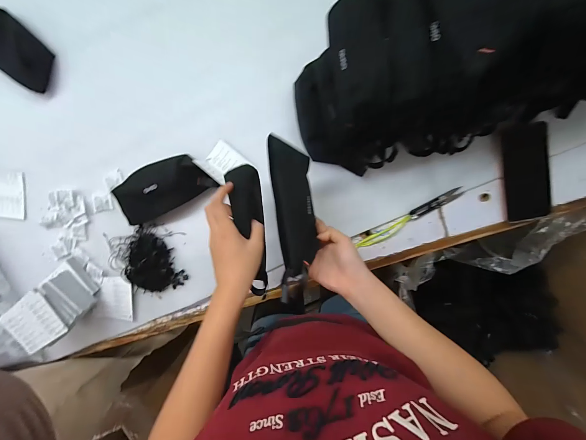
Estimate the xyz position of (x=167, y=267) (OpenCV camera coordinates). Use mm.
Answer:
(-259, 98, 564)

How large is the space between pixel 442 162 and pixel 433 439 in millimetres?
436

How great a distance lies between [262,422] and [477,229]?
19.60 inches

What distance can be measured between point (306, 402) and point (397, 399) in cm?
7.2

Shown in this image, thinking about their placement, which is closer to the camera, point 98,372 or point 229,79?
point 229,79

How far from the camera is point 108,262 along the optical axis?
583 millimetres

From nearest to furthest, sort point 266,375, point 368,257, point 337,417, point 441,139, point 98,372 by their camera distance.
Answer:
point 337,417, point 266,375, point 441,139, point 368,257, point 98,372

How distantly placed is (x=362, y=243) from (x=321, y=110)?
25.7 centimetres

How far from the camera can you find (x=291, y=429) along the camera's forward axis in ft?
0.679

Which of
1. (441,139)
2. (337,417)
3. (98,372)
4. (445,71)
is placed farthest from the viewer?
(98,372)

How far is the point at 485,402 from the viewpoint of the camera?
299 mm

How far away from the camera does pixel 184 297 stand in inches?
22.80

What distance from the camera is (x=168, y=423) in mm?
305

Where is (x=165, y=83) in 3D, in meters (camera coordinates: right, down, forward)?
(-0.265, -0.281, 0.566)

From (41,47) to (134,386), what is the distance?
3.305 ft

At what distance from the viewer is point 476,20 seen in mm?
326

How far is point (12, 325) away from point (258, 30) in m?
0.775

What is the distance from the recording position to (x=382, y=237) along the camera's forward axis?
53.0 centimetres

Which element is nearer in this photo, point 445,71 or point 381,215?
point 445,71

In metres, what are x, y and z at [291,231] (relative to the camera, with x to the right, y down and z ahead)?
(-0.002, 0.016, 0.379)

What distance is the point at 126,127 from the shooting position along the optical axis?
56.1cm

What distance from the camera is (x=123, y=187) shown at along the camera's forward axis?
20.54 inches

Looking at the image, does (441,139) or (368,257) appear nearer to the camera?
(441,139)
